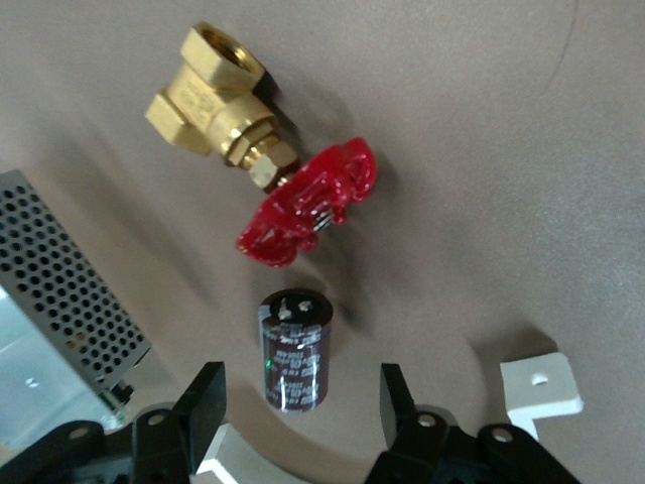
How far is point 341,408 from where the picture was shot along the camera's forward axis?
200 millimetres

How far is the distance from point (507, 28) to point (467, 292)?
3.64 inches

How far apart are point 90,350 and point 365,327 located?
0.421 feet

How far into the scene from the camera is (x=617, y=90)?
11.5 centimetres

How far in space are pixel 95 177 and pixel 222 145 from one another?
84mm

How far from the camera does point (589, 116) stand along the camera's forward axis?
11.9cm

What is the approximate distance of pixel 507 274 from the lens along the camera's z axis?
148 millimetres

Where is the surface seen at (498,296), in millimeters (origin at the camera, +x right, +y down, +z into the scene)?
(68, 20, 153)

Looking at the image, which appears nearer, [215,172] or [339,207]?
[339,207]

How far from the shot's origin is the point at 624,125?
11.8 centimetres

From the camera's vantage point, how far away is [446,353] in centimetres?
17.0

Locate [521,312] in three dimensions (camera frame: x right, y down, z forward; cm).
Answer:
(7.8, 2.6, 15.4)

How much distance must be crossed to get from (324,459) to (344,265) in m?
0.128

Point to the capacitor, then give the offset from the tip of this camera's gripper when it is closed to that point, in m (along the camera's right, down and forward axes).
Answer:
(294, 351), offset (-0.002, -0.022, -0.014)

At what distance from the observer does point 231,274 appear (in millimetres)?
177

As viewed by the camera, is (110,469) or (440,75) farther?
(440,75)

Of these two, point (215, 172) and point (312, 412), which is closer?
point (215, 172)

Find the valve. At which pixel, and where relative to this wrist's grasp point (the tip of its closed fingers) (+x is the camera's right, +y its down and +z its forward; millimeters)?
(270, 171), offset (-6, -85, -45)

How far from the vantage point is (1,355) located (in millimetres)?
177
